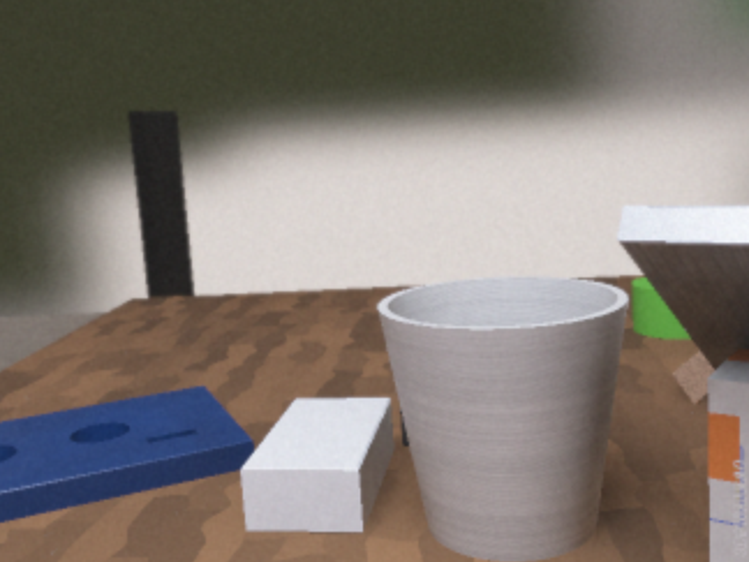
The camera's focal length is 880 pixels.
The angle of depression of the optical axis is 10 degrees.
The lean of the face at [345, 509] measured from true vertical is 0 degrees.
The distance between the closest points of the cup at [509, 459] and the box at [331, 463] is 1.7 cm.
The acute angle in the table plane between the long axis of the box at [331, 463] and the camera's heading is 10 degrees.
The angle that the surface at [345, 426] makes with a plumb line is 90 degrees.
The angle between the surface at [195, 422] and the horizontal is 2 degrees.
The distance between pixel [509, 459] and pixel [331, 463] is 6.5 cm.
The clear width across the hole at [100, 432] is 2.5 cm.
